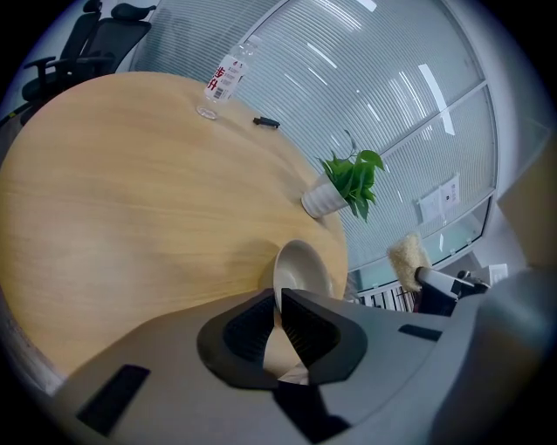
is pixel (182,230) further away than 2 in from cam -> Yes.
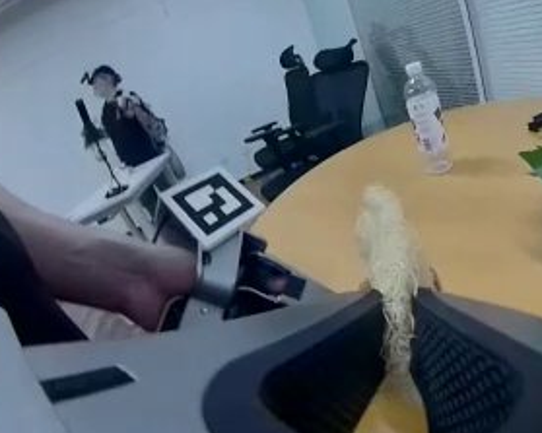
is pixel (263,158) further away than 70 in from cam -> Yes.
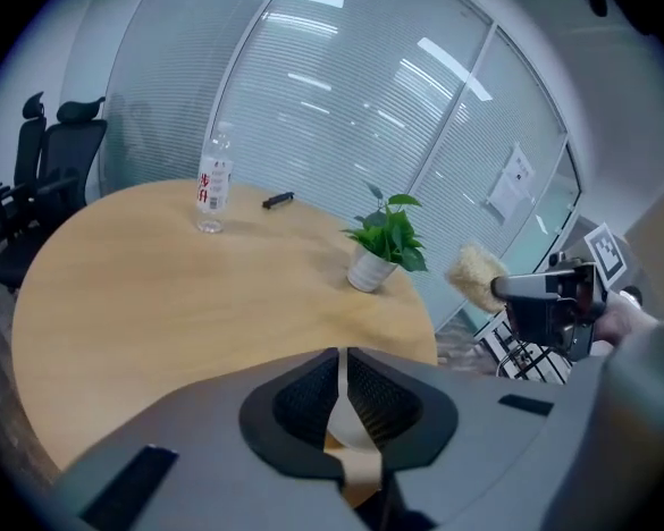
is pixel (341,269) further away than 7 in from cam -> Yes.
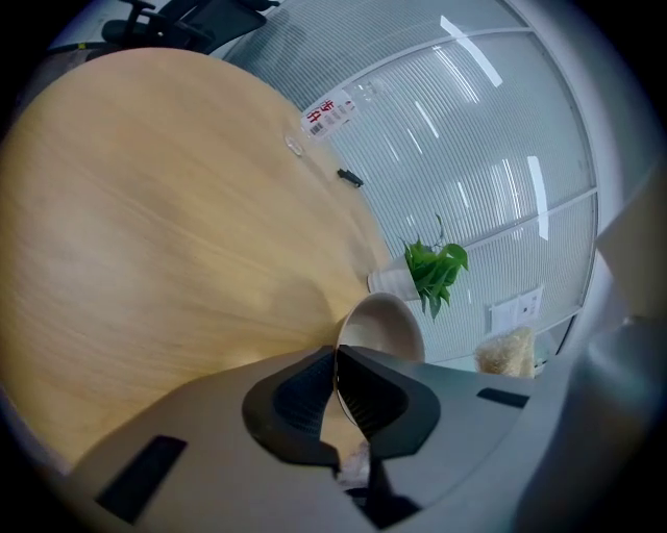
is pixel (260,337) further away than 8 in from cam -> No.
